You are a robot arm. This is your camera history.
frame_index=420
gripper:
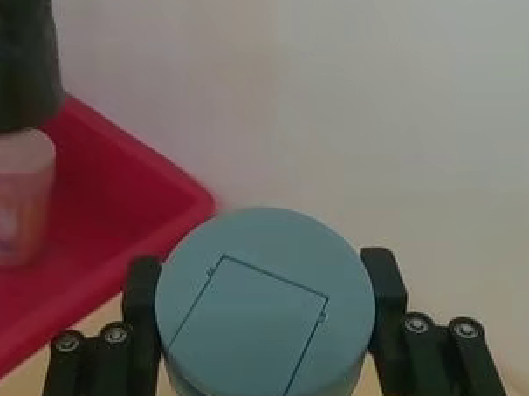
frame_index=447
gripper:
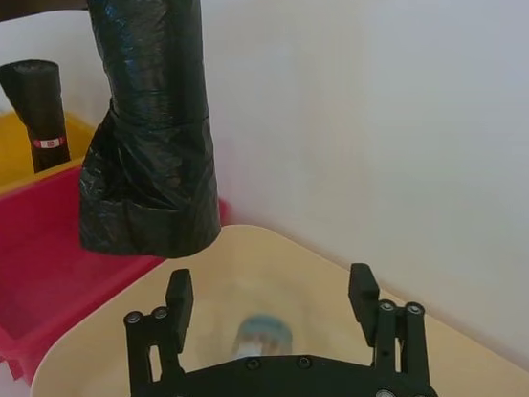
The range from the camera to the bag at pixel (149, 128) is 6.5 inches.
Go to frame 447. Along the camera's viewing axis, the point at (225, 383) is 4.2 inches out.
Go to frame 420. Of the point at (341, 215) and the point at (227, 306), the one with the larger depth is the point at (341, 215).
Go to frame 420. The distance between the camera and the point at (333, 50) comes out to 14.2 inches.
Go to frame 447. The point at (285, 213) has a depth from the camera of 15.6 inches.
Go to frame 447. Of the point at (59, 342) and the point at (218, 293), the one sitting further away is the point at (218, 293).
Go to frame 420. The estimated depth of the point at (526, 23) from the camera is 11.8 inches.
